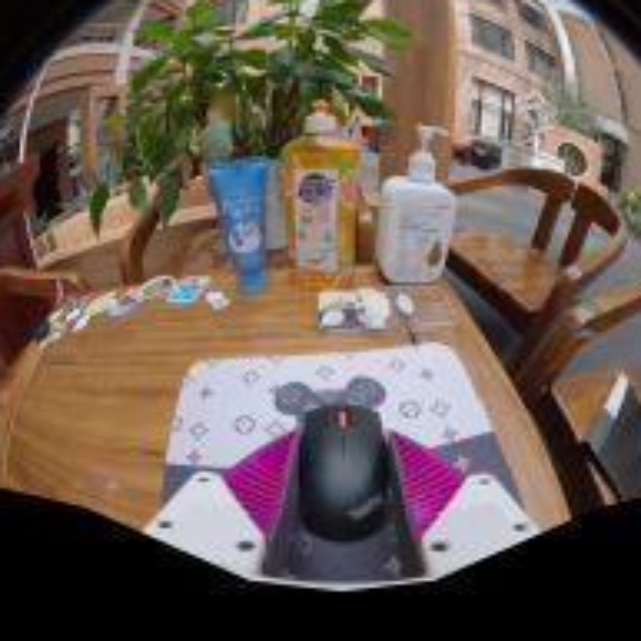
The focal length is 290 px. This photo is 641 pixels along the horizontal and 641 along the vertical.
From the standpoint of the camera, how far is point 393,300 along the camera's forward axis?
1.060 feet

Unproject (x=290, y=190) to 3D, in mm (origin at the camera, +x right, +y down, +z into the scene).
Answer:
(-34, -138, 288)

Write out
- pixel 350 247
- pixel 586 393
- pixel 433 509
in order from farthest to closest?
pixel 586 393
pixel 350 247
pixel 433 509

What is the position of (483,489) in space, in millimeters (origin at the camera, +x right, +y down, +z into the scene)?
(58, 61, 79)

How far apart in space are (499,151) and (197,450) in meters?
6.526

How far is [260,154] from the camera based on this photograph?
2.050ft

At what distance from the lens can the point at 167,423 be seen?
8.27 inches

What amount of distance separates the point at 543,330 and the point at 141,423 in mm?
734

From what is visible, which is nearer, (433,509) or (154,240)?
(433,509)

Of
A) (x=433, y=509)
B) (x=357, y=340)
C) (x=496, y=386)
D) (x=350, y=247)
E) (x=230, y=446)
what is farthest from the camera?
(x=350, y=247)

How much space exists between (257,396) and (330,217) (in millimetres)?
193

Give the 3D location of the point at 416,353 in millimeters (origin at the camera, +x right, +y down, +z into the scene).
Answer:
(90, 31, 262)

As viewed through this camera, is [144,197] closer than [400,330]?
No

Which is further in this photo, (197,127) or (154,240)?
(154,240)

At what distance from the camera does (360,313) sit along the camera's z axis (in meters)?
0.297

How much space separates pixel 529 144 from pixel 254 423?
705.3 centimetres

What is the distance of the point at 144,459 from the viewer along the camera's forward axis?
7.10 inches

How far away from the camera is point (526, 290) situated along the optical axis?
2.133ft

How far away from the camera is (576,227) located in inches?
28.70

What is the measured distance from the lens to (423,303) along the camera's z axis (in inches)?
12.66

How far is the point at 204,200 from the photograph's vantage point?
1.480 m

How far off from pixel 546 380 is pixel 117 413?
64.9 cm

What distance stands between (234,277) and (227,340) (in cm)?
12.9
